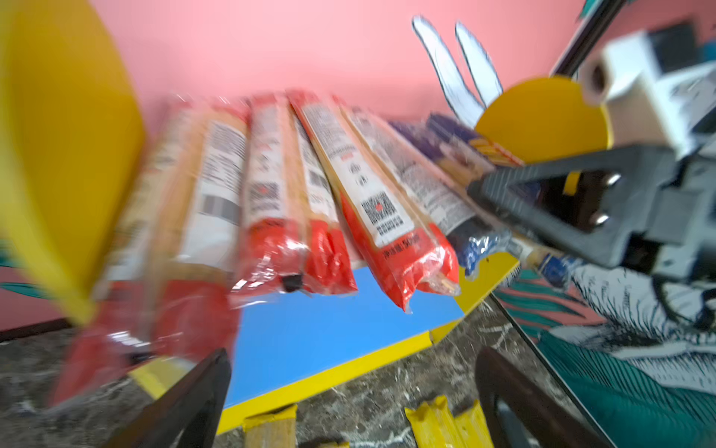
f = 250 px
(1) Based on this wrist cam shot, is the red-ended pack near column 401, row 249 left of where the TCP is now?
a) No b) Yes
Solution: a
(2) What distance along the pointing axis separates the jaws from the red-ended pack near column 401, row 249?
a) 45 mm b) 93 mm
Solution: b
